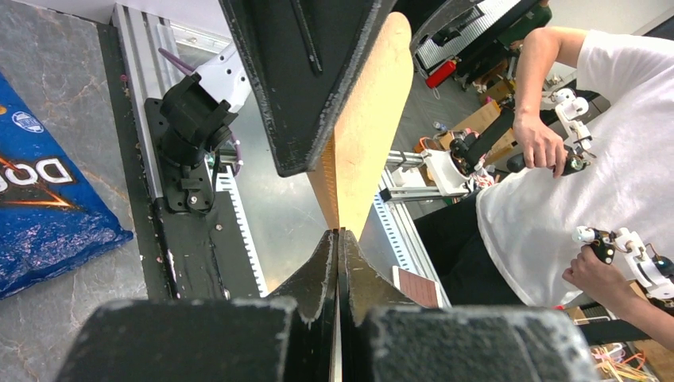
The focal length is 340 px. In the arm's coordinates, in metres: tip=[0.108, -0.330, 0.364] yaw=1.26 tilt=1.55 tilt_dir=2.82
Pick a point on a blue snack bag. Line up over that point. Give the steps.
Blue snack bag: pixel (60, 224)
Going straight down, the gripper lands at: (338, 234)
Offset right in the picture ~ -0.131 m
Offset up in the picture ~ 0.113 m
Picture right, in the arm's axes = (cos(yaw), sin(yaw)) = (cos(1.26), sin(1.26)) = (0.306, 0.952)
Picture up, in the arm's axes = (-sin(yaw), cos(yaw)) = (-0.952, 0.306)
Move = offset right * picture right + offset up * picture up = -0.131 * (0.306, 0.952) + 0.113 * (-0.952, 0.306) = (-0.148, -0.090) m
New position = tip + move = (0.108, -0.330) + (-0.148, -0.090) = (-0.040, -0.420) m
Distance to move = sqrt((-0.148)**2 + (-0.090)**2) = 0.173 m
Lined up already (within 0.02 m)? 0.173 >= 0.02, so no
